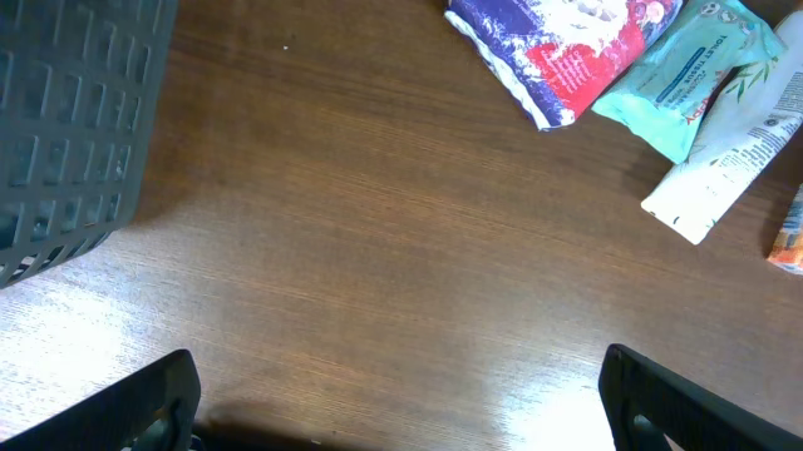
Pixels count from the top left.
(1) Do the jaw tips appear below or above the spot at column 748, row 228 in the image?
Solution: Below
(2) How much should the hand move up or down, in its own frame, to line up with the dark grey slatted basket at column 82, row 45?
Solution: 2.5 in up
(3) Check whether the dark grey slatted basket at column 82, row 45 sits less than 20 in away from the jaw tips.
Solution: Yes
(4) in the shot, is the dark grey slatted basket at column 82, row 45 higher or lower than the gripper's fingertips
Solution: Higher
